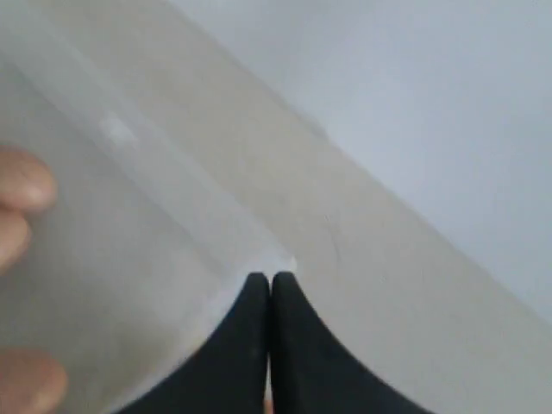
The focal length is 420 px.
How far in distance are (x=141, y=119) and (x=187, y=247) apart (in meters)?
0.137

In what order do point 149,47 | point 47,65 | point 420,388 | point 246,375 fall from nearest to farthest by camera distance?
point 246,375
point 47,65
point 420,388
point 149,47

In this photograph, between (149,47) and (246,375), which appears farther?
(149,47)

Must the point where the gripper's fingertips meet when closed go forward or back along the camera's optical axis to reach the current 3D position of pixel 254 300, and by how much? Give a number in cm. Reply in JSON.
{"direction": "back", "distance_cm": 2.2}

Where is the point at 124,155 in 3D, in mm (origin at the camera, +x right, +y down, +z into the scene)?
(-123, -28, 350)

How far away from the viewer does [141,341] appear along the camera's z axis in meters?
0.297

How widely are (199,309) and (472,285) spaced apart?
33.9 cm

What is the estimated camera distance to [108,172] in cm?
35.4

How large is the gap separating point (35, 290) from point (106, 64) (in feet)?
0.776

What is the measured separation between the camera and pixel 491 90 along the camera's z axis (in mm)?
380

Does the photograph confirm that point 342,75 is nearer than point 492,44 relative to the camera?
No

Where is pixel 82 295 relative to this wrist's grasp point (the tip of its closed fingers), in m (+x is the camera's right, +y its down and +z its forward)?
(-0.131, 0.041, 0.174)

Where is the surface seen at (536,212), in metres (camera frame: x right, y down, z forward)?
(0.269, 0.023, 0.440)

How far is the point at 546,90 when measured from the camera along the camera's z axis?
0.359 meters

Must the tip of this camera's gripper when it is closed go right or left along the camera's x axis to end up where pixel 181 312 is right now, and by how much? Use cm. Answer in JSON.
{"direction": "left", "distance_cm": 6.9}

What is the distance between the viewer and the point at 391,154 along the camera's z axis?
0.471 m

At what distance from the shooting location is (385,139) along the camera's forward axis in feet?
1.514

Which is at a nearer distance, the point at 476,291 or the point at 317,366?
the point at 317,366

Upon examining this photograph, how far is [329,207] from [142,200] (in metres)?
0.198

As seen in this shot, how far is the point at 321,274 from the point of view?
15.91 inches

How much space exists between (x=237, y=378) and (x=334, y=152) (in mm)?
450

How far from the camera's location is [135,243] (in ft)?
1.089

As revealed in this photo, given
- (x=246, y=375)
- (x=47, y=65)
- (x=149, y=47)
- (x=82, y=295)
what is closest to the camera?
(x=246, y=375)

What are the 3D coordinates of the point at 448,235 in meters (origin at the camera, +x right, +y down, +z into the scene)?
(0.209, 0.055, 0.514)

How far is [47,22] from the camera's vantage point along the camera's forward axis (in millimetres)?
420

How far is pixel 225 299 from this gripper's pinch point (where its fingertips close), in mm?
233

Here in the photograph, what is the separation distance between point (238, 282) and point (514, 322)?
35.6 centimetres
